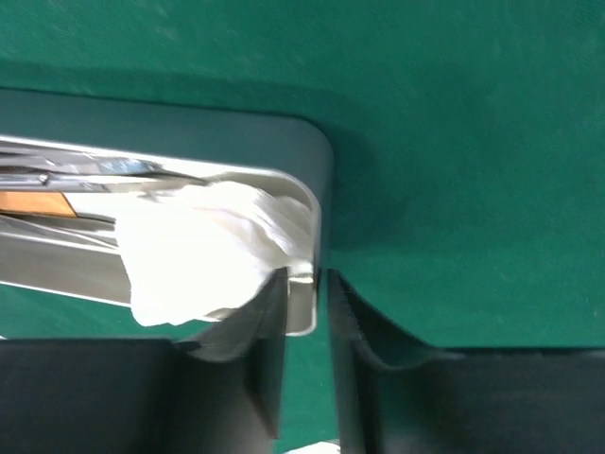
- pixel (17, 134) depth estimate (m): 0.108
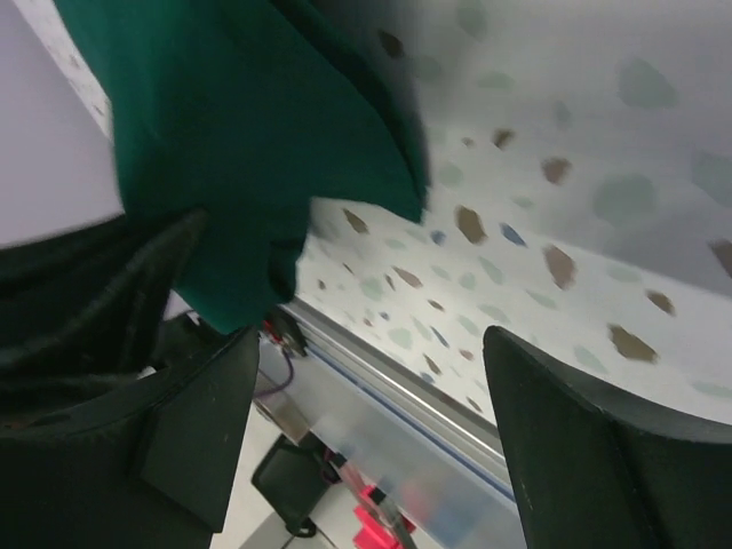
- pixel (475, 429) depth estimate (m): 0.349
